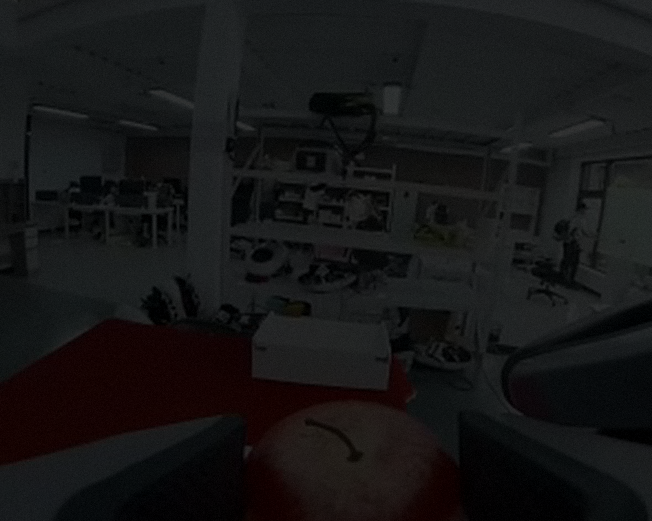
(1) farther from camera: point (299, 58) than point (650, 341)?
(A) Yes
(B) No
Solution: A
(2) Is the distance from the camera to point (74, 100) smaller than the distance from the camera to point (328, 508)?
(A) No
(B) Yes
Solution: A
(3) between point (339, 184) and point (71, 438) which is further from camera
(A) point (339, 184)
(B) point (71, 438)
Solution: A
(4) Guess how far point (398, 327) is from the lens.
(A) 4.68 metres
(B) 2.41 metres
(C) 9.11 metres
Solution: B
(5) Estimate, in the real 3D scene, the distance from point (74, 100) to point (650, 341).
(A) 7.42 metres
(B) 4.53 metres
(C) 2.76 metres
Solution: A
